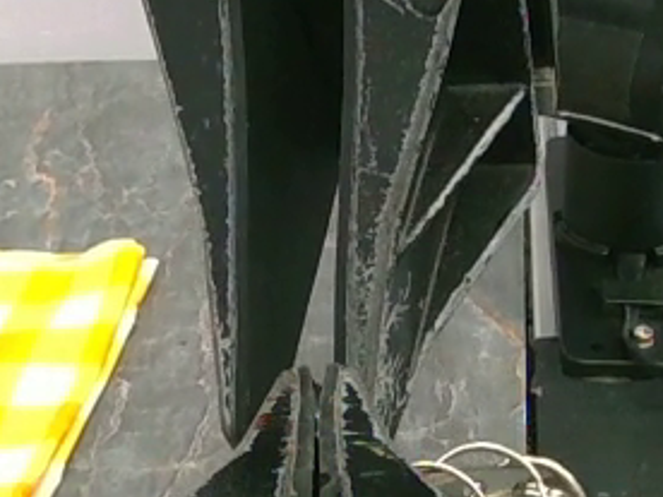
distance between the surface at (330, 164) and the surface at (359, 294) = 59 millimeters
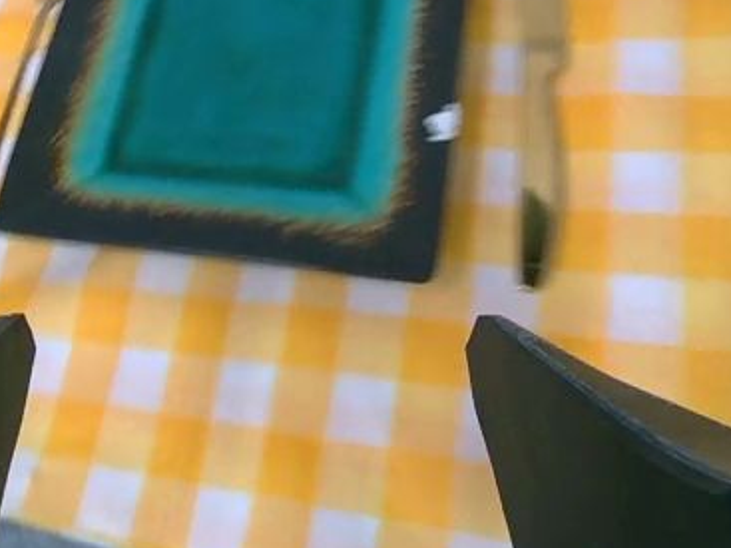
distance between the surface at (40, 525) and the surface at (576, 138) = 278 millimeters
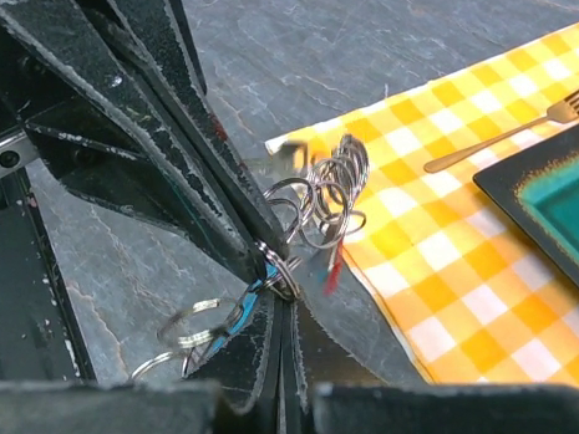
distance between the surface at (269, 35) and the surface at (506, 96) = 244 millimeters
